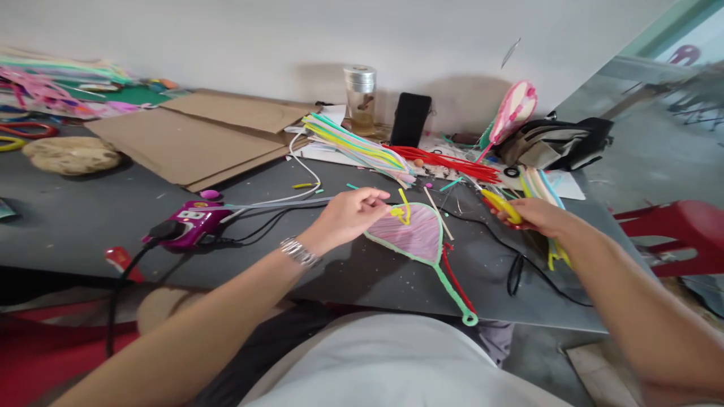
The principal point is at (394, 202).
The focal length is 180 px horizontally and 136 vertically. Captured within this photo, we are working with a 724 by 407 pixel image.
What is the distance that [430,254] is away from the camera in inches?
12.73

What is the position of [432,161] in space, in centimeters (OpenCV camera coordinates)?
(9.8, -13.8, 47.2)

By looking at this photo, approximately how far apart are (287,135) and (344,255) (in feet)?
1.379

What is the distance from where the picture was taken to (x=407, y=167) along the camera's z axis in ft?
1.318

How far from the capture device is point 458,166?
18.44 inches

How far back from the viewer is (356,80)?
1.286ft

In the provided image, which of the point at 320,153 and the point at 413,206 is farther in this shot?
the point at 320,153

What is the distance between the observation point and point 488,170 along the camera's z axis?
18.58 inches

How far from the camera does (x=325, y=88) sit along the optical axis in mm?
514

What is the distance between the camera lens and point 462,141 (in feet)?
1.736

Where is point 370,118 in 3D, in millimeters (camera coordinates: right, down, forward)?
(-65, -312, 516)

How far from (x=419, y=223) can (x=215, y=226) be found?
0.356 meters

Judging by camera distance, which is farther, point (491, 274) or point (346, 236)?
point (491, 274)

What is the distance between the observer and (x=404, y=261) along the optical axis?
12.70 inches

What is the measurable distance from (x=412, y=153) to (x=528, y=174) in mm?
300

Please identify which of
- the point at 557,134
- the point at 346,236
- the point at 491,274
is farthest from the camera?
the point at 557,134

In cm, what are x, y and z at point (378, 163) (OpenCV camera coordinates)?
(-3.5, -11.7, 41.2)

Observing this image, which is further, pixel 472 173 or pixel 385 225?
pixel 472 173

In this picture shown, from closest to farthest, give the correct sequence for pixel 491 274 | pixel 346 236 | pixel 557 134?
pixel 346 236 < pixel 491 274 < pixel 557 134

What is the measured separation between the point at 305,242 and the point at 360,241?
134 millimetres

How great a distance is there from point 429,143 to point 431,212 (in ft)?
1.013

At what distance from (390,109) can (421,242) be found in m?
0.486

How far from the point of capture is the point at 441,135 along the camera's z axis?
557mm
